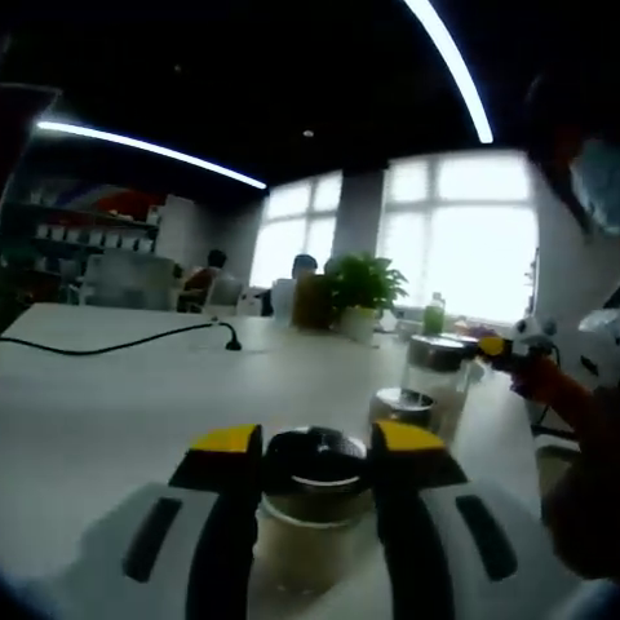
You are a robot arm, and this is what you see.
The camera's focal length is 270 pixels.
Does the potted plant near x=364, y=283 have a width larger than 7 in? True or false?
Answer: true
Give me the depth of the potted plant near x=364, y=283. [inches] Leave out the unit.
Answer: 43.2
